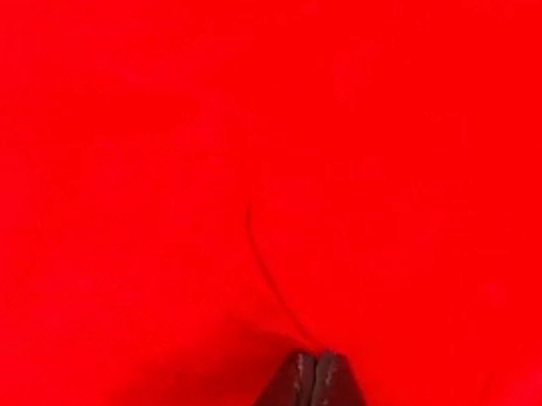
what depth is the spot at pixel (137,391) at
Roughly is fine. Roughly 0.20 meters.
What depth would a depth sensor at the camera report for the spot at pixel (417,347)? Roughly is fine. Roughly 0.19 meters.
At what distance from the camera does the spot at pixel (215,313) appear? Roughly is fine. Roughly 0.20 meters.
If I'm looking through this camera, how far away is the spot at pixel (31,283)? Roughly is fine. Roughly 0.20 meters.
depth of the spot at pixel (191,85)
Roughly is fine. Roughly 0.21 meters.
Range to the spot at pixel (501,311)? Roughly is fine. Roughly 0.19 meters.
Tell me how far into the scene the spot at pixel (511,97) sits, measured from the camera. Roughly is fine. Roughly 0.20 meters.
